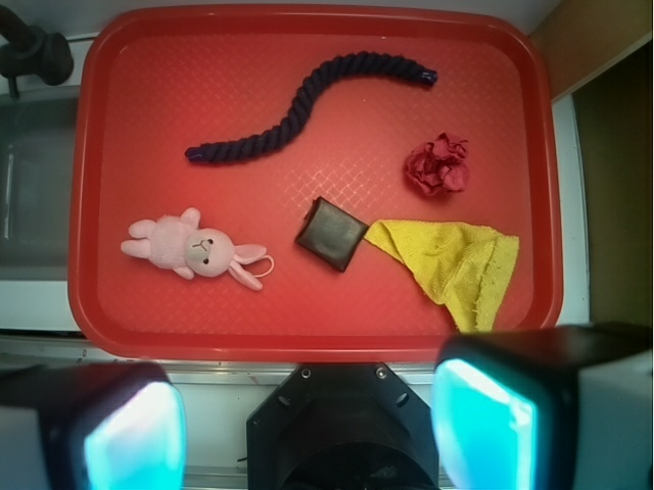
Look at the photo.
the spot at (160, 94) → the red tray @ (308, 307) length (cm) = 21.0
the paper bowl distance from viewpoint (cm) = not visible
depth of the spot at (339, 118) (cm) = 26.7
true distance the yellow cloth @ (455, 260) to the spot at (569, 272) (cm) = 10.3
